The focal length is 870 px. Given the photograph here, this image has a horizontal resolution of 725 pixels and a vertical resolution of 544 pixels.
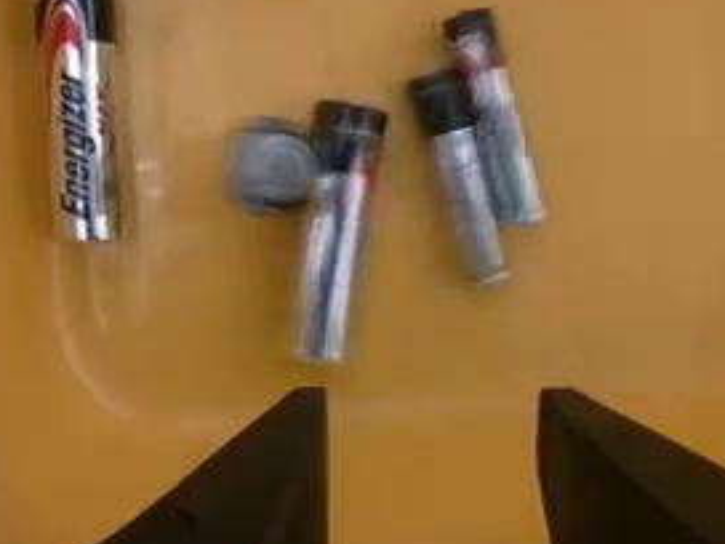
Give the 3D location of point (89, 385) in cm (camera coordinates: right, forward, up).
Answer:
(-5.5, 17.3, -2.3)

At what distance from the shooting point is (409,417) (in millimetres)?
180

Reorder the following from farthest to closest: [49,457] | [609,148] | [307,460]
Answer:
[609,148]
[49,457]
[307,460]

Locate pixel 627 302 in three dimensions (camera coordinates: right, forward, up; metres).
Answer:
(0.057, 0.187, -0.007)

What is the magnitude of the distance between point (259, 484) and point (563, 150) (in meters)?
0.126

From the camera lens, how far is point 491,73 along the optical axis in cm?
17.4

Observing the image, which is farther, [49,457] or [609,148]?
[609,148]

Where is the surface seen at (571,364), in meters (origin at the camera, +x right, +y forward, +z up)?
(0.045, 0.186, -0.020)

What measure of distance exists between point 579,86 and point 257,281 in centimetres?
7.9

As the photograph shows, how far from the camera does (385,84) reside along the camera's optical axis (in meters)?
0.178

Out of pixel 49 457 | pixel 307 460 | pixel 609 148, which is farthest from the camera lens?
pixel 609 148

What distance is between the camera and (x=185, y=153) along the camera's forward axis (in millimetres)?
173

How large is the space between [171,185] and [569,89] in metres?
0.085

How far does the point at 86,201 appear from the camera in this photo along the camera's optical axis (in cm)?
16.2

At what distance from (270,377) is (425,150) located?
0.186 feet

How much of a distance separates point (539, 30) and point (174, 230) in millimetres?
86

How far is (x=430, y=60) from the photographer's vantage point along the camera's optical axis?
0.586 ft

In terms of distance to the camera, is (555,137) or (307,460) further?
(555,137)

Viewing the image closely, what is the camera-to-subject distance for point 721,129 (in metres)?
0.190

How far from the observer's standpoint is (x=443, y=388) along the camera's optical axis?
182 millimetres

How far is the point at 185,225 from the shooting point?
0.174m
